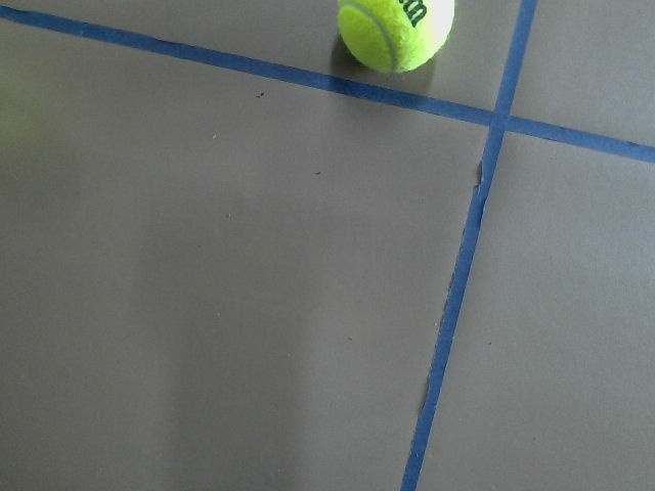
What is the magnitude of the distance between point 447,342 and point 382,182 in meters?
0.12

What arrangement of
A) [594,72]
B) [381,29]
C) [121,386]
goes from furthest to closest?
[121,386]
[594,72]
[381,29]

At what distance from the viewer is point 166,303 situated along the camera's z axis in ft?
1.08

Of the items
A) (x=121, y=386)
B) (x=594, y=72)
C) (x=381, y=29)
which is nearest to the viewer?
(x=381, y=29)

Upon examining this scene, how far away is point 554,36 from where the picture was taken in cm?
31.1

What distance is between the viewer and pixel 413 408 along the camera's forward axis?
327 mm

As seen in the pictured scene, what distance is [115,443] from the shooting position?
336 mm

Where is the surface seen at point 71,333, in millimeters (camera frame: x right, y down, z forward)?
(-182, 63, 333)

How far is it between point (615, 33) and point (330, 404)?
31.4cm

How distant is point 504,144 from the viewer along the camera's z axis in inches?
12.43

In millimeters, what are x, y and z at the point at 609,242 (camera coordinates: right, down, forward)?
(188, -1, 316)

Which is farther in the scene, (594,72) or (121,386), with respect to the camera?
(121,386)

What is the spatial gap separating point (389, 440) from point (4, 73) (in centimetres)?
36.9

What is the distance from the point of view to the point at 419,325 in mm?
324

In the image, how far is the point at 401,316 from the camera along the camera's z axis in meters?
0.32

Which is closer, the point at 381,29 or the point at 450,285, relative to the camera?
the point at 381,29

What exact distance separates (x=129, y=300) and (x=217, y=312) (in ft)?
0.20

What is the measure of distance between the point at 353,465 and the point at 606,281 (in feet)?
0.70

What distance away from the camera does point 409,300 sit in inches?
12.72

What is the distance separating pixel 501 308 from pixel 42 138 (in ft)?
1.10

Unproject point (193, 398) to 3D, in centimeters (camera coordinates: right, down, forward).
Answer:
(-9.5, 10.8, 33.2)

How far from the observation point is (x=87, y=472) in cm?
33.8

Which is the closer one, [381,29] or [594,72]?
[381,29]
